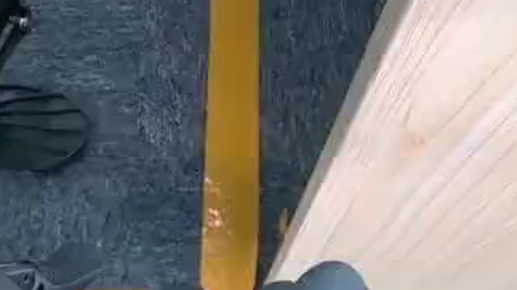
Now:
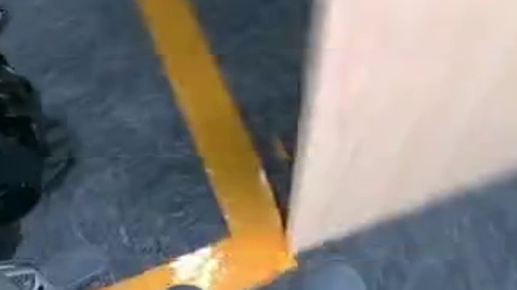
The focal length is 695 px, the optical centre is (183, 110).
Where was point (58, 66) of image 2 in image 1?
[102, 52]
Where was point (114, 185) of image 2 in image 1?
[110, 194]
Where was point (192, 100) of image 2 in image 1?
[220, 137]
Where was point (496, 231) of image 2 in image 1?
out of view
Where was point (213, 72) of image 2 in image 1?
[252, 117]
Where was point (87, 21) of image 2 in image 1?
[152, 17]
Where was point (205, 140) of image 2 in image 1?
[215, 183]
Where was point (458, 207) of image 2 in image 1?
out of view
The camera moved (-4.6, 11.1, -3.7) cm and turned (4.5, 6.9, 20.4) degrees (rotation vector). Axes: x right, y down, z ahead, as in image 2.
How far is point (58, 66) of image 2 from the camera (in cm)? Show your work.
In image 1: (102, 52)
Lens distortion: small
Without the rotation = (102, 52) rotated by (-4.5, -6.9, -20.4) degrees = (12, 152)
Shift in y = 152 - 66 = 86 px
Pixels from centre = 152 - 110 = 42 px
Depth = (focal length * move down - pixels from centre * move ahead) / shift = (695 * 11.1 - 42 * (-3.7)) / 86 = (7714.5 - (-155.4)) / 86 = 7869.9 / 86 = 91.5 cm
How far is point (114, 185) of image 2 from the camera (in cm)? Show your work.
In image 1: (110, 194)
Lens distortion: small
Without the rotation = (110, 194) rotated by (-4.5, -6.9, -20.4) degrees = (69, 287)
Shift in y = 287 - 185 = 102 px
Pixels from centre = 287 - 110 = 177 px
Depth = (focal length * move down - pixels from centre * move ahead) / shift = (695 * 11.1 - 177 * (-3.7)) / 102 = (7714.5 - (-654.9)) / 102 = 8369.4 / 102 = 82.1 cm
